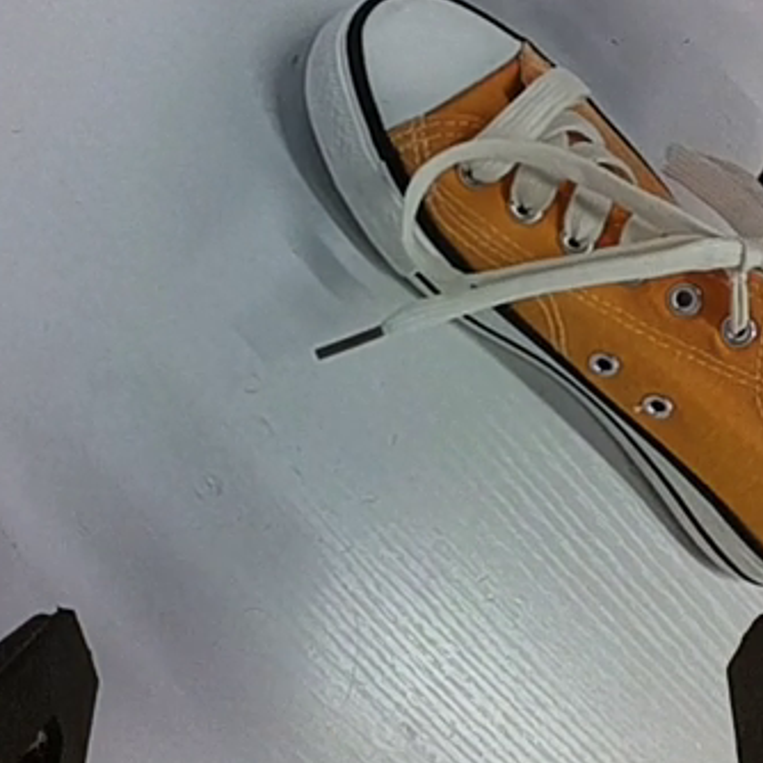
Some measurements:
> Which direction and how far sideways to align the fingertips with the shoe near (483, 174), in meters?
I'd say 0.016 m right.
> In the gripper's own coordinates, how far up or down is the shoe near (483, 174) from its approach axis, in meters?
The gripper should go 0.021 m up.
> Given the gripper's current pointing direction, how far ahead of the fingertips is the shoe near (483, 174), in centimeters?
I'd say 13.5 cm.
